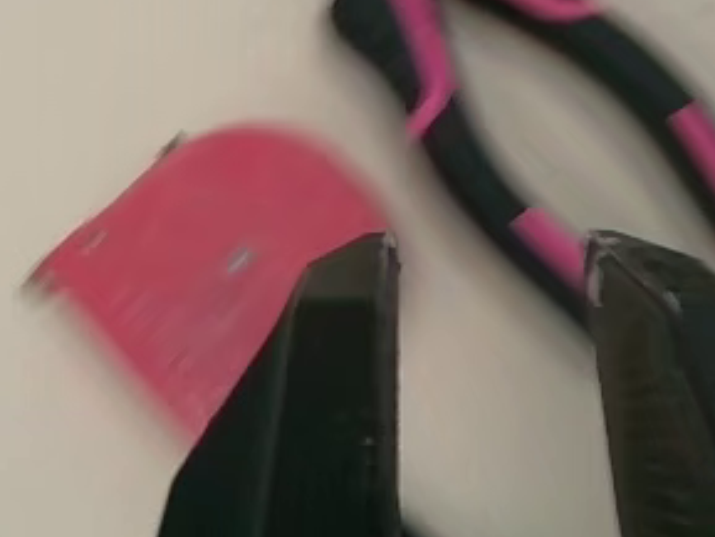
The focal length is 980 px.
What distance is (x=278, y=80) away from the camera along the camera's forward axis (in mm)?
210

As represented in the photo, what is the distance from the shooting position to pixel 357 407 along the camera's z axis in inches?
2.82

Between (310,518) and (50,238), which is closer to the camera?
(310,518)

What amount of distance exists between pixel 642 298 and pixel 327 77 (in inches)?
5.42

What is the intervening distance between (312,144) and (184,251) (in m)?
0.032

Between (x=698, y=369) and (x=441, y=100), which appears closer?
(x=698, y=369)

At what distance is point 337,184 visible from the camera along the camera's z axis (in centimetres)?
18.5

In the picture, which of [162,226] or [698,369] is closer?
[698,369]

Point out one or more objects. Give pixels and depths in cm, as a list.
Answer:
- tape measure (209, 280): 18.5 cm

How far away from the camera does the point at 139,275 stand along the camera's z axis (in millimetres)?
189

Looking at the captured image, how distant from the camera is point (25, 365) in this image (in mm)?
202

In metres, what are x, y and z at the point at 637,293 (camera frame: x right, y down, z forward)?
(0.024, 0.002, 0.083)

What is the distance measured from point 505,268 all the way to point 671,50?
0.192 feet

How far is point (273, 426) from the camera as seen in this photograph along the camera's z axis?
71 millimetres

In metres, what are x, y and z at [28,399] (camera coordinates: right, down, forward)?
(-0.065, 0.026, 0.199)

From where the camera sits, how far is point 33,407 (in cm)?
19.9

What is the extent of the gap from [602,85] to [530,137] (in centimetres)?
1.8

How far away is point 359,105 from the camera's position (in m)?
0.205
